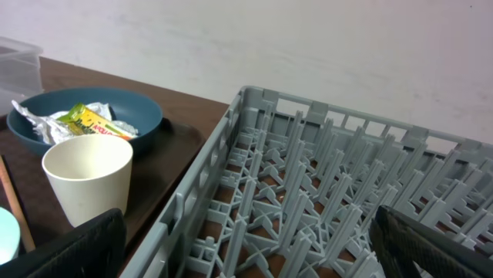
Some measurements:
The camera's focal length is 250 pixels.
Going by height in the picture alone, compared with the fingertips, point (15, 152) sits higher.
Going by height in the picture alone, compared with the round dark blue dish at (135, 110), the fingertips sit lower.
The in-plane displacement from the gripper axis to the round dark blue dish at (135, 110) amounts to 0.203 m to the left and 0.075 m down.
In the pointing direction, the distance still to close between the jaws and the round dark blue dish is 0.367 m.
